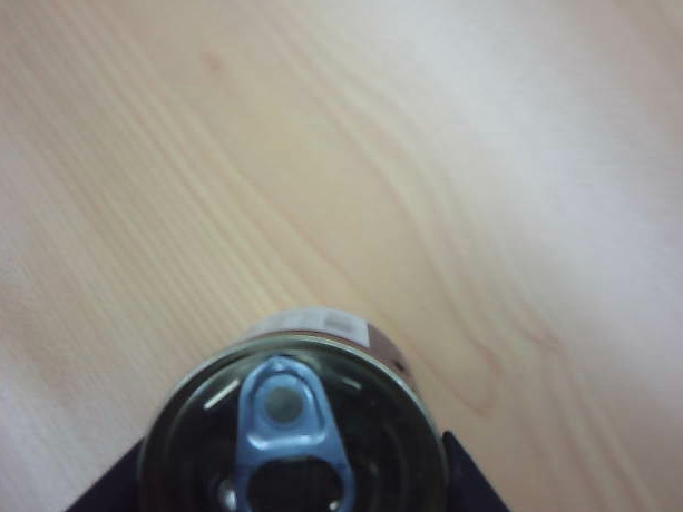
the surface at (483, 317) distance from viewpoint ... 19 cm
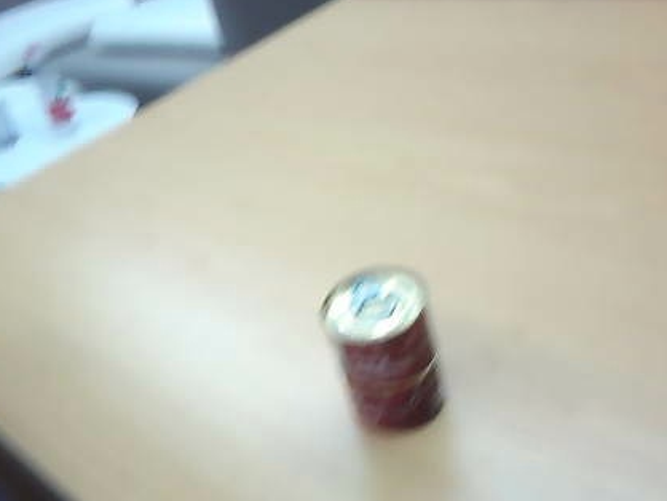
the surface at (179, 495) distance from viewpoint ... 39 cm
